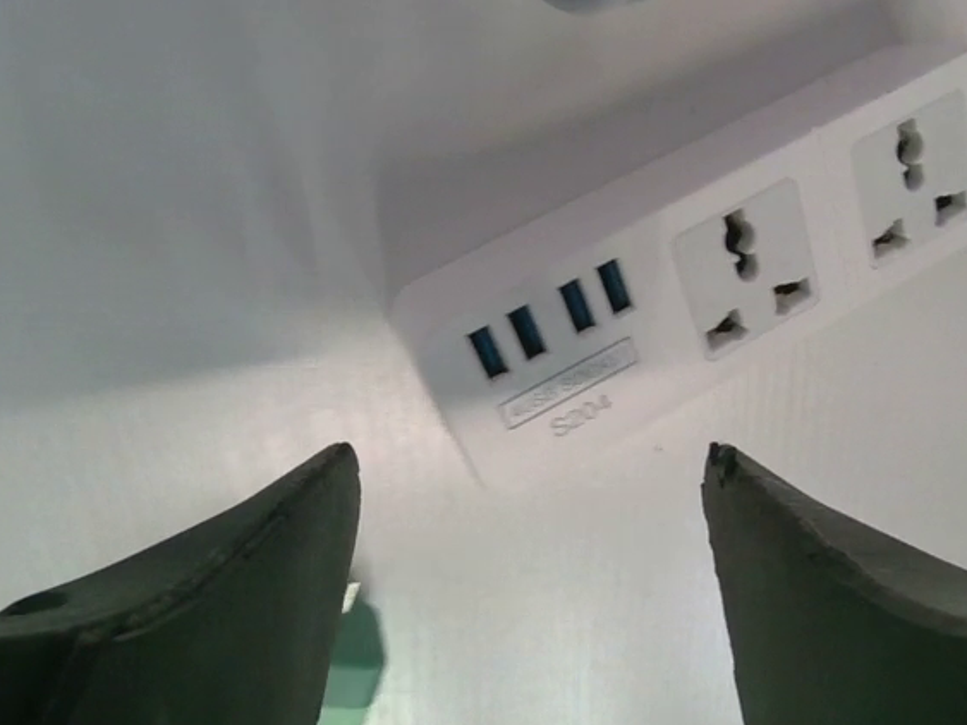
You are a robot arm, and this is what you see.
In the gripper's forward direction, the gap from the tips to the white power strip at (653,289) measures 1.4 inches.
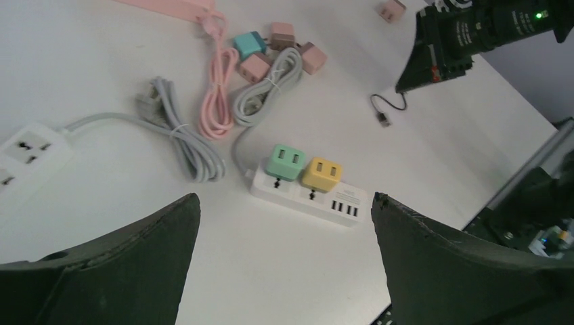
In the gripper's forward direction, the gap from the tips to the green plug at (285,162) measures 5.5 inches.
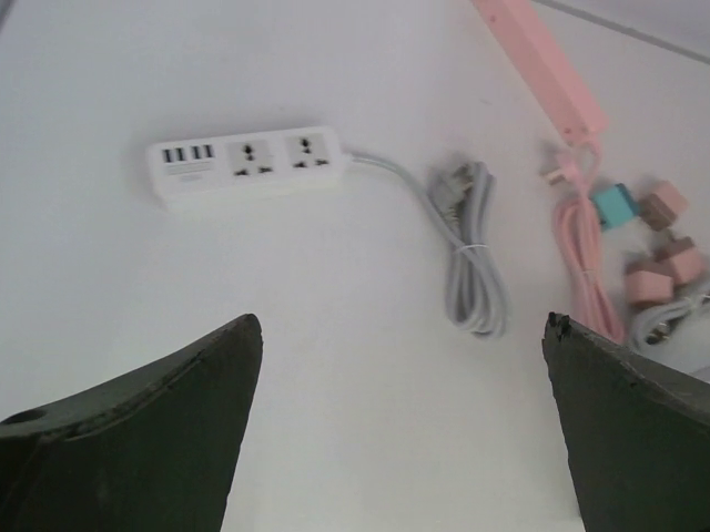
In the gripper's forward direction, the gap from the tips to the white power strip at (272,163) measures 9.7 inches.
